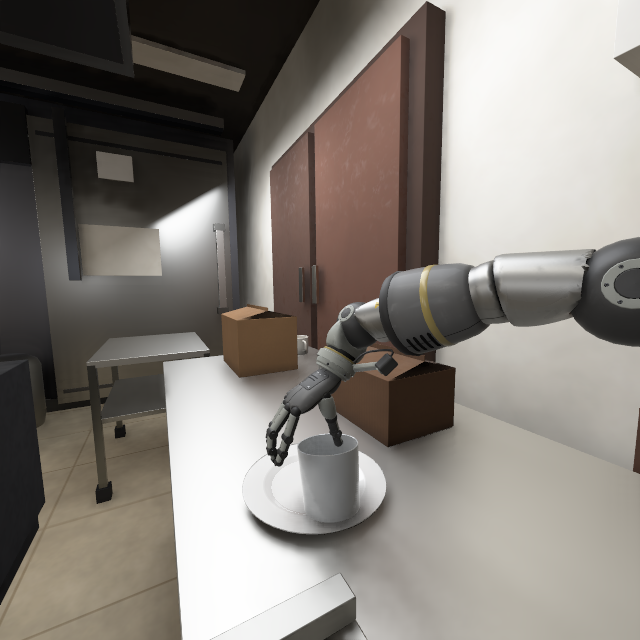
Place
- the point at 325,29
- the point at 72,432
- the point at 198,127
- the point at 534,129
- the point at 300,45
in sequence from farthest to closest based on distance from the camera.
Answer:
the point at 198,127
the point at 72,432
the point at 300,45
the point at 325,29
the point at 534,129

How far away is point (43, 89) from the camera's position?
2.66 meters

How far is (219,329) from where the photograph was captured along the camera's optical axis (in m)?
3.71

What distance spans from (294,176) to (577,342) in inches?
80.85

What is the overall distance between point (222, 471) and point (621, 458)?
3.542ft

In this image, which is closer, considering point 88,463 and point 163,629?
point 163,629

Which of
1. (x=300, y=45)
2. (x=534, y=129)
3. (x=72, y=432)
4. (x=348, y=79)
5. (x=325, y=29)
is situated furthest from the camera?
(x=72, y=432)

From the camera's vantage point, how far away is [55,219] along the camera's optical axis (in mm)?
2918

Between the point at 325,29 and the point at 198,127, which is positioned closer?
the point at 325,29

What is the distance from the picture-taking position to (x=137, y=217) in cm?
322.1

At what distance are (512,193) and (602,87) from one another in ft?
1.06

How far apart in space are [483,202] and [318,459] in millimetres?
1165

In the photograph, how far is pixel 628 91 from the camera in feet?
2.65

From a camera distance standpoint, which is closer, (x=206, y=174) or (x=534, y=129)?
(x=534, y=129)

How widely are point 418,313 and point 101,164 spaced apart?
12.485ft

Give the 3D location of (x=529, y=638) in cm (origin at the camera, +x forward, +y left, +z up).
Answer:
(31.9, -21.8, -33.1)

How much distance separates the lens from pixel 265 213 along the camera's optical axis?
11.386ft

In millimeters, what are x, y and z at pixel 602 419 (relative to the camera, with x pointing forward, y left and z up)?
(899, -827, -291)

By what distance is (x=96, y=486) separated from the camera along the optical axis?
1.90 meters

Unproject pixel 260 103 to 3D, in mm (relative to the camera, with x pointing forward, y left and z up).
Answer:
(3430, 665, 2418)

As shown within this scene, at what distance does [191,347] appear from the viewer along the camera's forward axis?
2047mm

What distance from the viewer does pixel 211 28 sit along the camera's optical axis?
2427mm

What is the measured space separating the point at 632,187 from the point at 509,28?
0.72 meters
